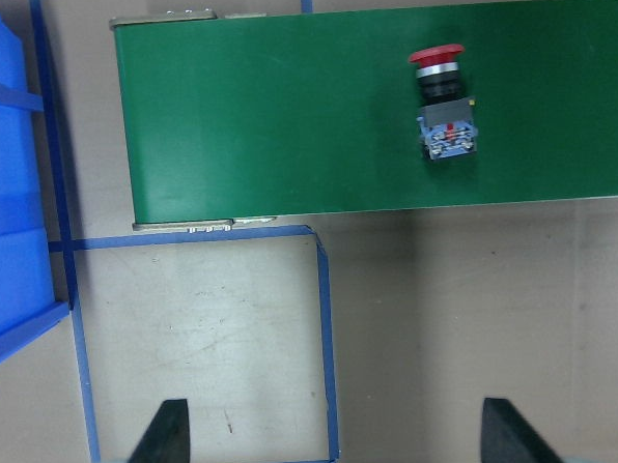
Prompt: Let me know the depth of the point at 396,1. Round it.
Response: The point at 396,1 is at a depth of 0.43 metres.

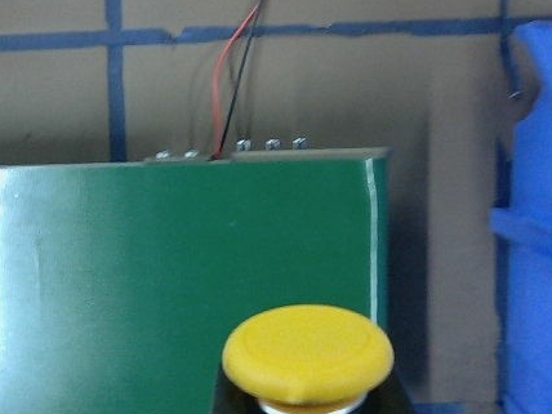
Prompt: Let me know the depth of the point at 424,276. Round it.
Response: The point at 424,276 is at a depth of 0.38 metres.

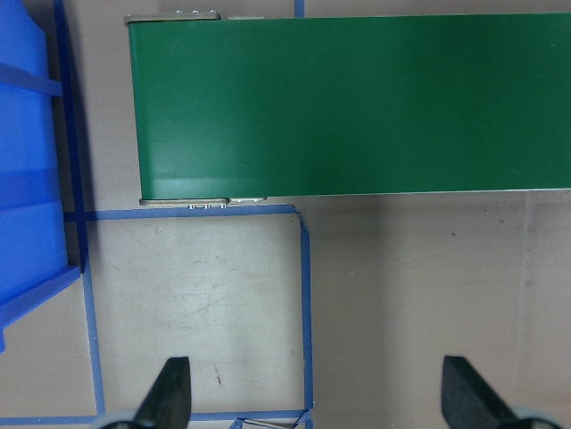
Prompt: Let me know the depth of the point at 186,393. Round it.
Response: The point at 186,393 is at a depth of 0.14 metres.

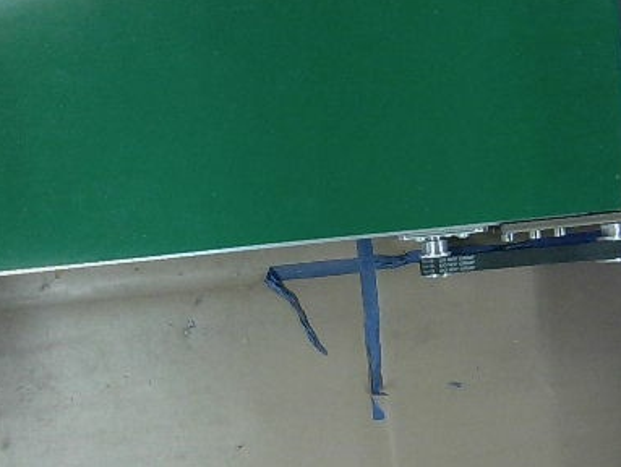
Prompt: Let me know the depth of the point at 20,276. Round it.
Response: The point at 20,276 is at a depth of 0.49 metres.

